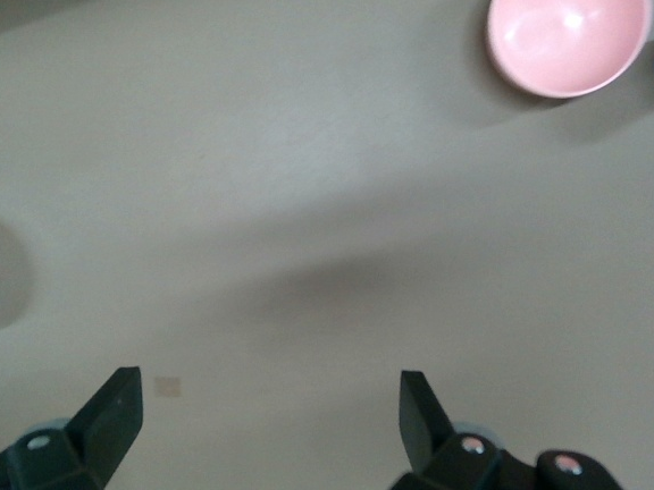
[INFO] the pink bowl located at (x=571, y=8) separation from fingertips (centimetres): 44.9
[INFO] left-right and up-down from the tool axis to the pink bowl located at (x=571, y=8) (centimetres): 26.9 to the right, then 23.0 up
